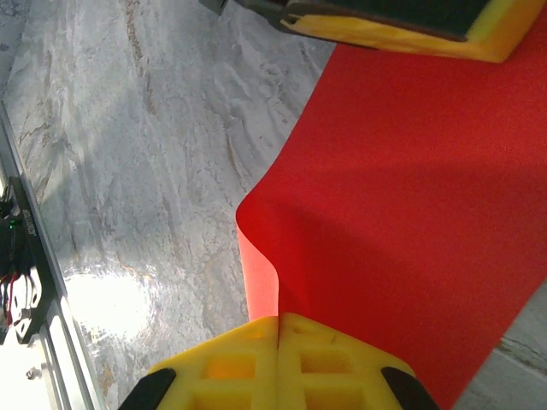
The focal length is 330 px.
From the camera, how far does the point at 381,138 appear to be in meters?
0.112

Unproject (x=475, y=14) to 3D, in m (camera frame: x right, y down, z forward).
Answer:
(0.040, -0.038, 0.066)

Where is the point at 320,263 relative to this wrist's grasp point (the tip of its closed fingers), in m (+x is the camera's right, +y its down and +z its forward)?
(0.016, -0.014, 0.029)

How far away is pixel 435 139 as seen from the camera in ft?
0.330

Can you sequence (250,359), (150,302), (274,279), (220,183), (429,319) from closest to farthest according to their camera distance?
(250,359) → (429,319) → (274,279) → (220,183) → (150,302)

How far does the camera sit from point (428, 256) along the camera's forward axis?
98 millimetres

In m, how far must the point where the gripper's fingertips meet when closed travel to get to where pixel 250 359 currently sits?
0.024

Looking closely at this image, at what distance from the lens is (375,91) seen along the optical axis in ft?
0.379

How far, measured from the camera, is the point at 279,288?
0.131 meters

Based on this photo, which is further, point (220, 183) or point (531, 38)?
point (220, 183)

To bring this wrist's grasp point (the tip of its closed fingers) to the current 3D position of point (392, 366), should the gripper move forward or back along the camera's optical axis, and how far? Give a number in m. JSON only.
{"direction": "back", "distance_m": 0.030}

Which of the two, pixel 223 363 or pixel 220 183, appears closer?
pixel 223 363

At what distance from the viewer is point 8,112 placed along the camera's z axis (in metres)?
0.477

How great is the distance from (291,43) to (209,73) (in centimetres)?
5.6

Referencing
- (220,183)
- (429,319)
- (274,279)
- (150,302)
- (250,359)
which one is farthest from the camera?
(150,302)

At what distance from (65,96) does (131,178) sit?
0.589 feet

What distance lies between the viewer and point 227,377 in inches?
2.88

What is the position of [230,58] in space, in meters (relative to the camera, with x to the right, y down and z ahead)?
(-0.023, -0.077, 0.175)

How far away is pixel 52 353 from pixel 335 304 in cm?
27.3

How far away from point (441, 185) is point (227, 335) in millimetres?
73

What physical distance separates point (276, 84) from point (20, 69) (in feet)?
1.621

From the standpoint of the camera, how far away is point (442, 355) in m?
0.094

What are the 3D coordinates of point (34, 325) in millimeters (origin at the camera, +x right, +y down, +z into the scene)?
(-214, 107, 294)

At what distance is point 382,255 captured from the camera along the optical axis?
0.351 feet

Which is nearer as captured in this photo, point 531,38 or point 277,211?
point 531,38

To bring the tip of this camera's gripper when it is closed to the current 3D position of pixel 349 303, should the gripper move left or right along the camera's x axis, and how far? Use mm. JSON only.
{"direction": "right", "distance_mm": 24}

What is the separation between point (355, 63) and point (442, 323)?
92mm
